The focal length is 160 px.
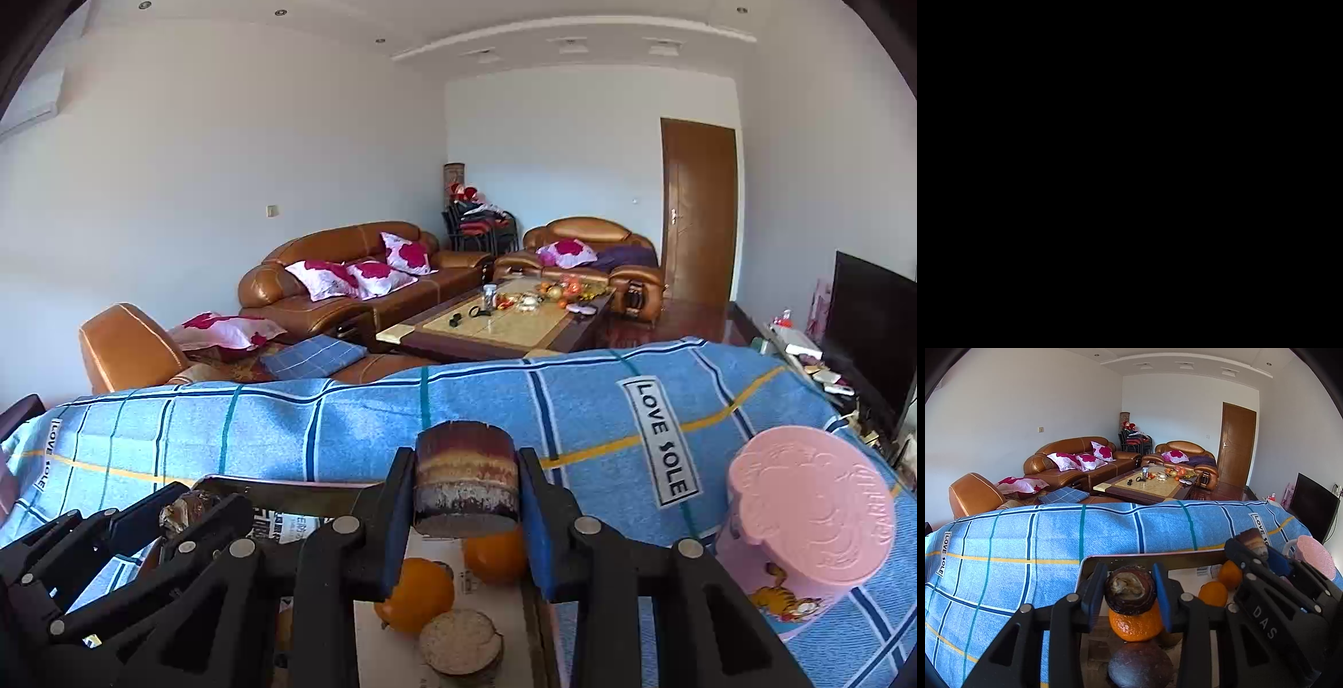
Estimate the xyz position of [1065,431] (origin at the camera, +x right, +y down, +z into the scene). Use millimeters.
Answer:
(-1152, -1714, 2334)

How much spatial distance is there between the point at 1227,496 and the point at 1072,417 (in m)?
3.357

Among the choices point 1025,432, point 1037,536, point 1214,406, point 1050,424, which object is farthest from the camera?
point 1214,406

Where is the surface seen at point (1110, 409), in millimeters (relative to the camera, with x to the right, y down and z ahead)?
(-464, -2880, 3122)

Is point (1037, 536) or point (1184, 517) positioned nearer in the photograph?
point (1037, 536)

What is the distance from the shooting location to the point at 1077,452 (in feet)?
7.790

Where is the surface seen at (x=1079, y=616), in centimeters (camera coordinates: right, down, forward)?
(-2.4, 4.4, 6.7)

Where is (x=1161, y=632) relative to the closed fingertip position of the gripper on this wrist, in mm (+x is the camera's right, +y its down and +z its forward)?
(29, 60, -12)

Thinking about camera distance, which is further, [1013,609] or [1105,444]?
[1105,444]

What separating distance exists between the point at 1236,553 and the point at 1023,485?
4.568 ft

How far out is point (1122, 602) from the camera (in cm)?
9.3

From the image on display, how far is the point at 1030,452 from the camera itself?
191.1cm

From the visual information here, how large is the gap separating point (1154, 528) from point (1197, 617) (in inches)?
6.44

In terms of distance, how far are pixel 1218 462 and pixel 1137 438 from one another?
2098mm

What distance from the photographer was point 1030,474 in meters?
1.851

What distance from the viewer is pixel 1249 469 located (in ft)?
9.918

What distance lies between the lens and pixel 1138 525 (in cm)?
21.6

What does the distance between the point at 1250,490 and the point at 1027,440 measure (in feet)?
15.540

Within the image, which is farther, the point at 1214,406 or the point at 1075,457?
the point at 1214,406

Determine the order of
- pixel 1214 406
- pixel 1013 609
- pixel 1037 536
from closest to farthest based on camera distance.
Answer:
1. pixel 1013 609
2. pixel 1037 536
3. pixel 1214 406

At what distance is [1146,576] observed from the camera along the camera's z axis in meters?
0.104

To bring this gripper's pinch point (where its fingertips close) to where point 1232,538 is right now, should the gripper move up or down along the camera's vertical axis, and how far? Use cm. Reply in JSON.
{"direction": "up", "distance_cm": 2.4}

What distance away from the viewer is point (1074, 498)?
122.0 centimetres

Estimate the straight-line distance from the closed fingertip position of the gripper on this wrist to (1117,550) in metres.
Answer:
0.074

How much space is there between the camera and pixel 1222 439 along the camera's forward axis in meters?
3.013

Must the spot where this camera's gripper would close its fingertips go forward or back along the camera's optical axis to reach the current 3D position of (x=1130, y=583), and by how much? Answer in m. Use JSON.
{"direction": "back", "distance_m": 0.032}

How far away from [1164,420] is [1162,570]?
4283 millimetres
